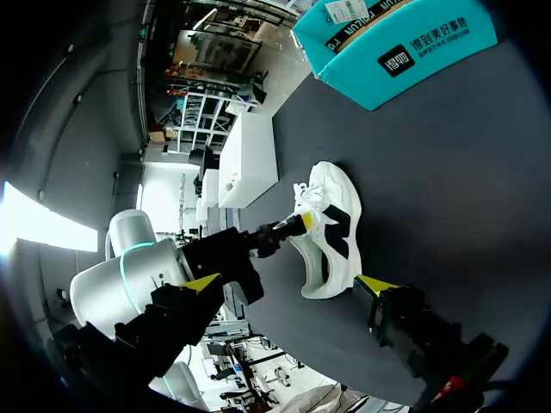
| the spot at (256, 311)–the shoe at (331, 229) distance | 729 millimetres |
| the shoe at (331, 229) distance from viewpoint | 329 millimetres |
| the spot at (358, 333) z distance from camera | 319 millimetres |
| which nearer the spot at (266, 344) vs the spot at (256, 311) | the spot at (256, 311) |
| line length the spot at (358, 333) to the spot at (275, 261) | 394 millimetres |
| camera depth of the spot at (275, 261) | 643 millimetres |
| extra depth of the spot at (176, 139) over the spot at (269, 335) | 3464 millimetres |
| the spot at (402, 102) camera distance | 249 millimetres |
